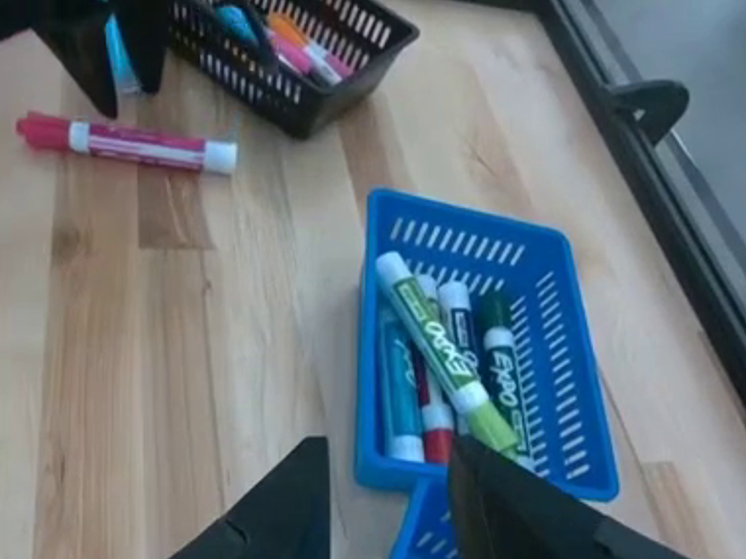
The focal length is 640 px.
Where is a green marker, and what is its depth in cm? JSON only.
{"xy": [446, 361], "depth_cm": 30.6}
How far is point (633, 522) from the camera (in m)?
0.331
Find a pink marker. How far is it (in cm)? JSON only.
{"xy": [53, 132], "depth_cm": 34.9}
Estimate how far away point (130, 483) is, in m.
0.276
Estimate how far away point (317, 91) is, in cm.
38.6
